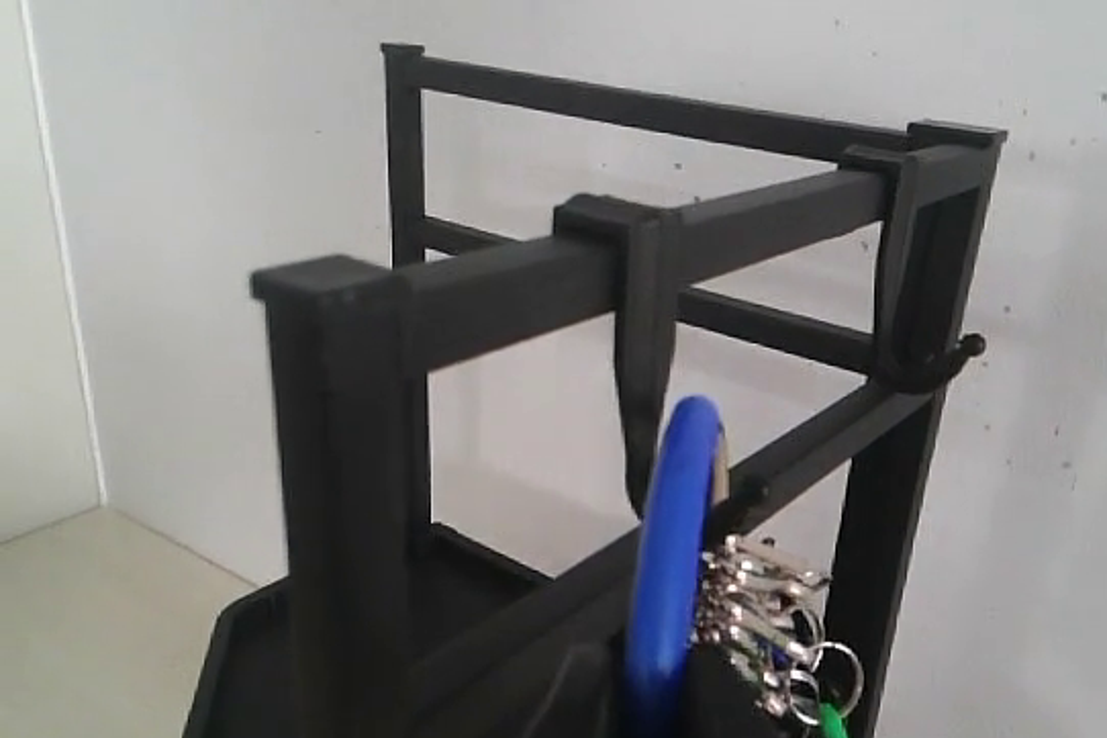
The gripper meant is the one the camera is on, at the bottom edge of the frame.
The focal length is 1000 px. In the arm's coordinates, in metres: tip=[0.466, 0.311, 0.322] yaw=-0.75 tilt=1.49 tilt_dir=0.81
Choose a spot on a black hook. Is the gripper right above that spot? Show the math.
Black hook: at (638, 391)
Going straight down, the gripper lands at: (646, 716)
Gap right in the image ≈ -0.002 m
Gap up in the image ≈ 0.043 m
Image right, in the arm's axes = (cos(yaw), sin(yaw)) = (cos(-0.75), sin(-0.75)) = (0.732, -0.682)
Image up, in the arm's axes = (-sin(yaw), cos(yaw)) = (0.682, 0.732)
Move = gap right · image right + gap up · image up = -0.002 · (0.732, -0.682) + 0.043 · (0.682, 0.732) = (0.028, 0.033) m
Target = tip + move = (0.466, 0.311) + (0.028, 0.033) = (0.494, 0.344) m
Distance to move = √(0.028² + 0.033²) = 0.043 m
Lined up (within 0.02 m)? 0.043 ≥ 0.02, so no
